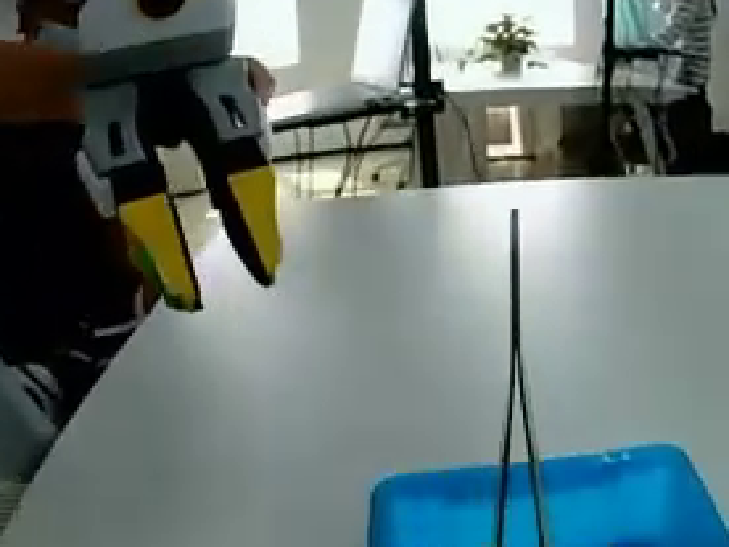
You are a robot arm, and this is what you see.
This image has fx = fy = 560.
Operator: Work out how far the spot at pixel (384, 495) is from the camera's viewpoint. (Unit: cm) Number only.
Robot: 19.4
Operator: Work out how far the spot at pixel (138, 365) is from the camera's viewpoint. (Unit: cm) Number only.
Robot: 42.1
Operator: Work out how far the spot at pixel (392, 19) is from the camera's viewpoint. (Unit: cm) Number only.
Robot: 83.9
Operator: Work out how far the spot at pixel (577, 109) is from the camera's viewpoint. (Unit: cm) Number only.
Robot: 259.9
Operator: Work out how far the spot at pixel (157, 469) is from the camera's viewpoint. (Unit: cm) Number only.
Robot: 30.4
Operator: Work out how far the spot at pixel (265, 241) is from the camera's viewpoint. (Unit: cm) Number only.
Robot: 20.2
